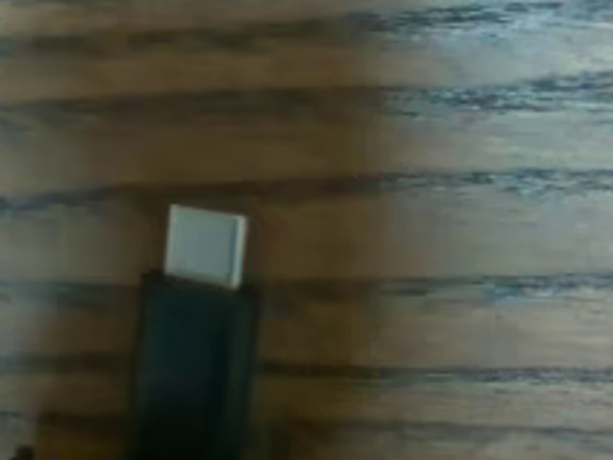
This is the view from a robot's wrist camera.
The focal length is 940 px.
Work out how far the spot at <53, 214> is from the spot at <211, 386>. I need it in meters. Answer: 0.024m
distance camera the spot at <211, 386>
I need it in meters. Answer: 0.093m
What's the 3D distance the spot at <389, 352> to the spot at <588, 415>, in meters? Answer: 0.022m
